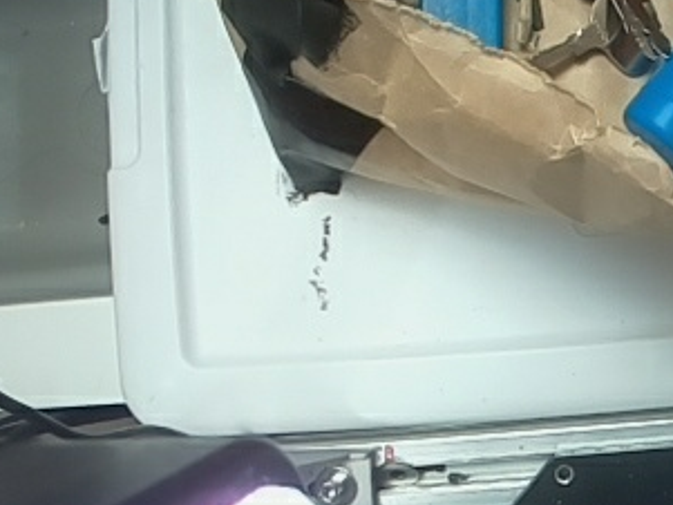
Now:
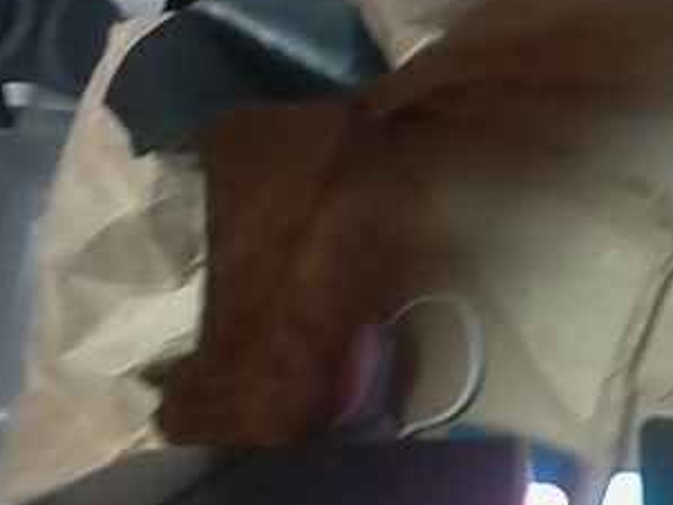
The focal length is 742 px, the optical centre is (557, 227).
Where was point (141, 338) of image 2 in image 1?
out of view
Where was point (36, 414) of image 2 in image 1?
out of view
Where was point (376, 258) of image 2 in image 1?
out of view
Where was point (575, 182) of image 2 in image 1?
out of view
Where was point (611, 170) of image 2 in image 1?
out of view
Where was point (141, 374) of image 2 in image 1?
out of view
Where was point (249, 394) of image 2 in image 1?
out of view
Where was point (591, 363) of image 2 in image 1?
out of view
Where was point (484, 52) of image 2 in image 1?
out of view
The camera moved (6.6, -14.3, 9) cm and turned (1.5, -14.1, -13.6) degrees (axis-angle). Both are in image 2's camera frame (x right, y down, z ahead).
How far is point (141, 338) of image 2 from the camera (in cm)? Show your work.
In image 1: out of view, so can't triangulate
Depth by eye ≈ 10.8 cm
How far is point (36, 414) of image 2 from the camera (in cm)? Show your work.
In image 1: out of view, so can't triangulate
Depth by eye ≈ 11.9 cm
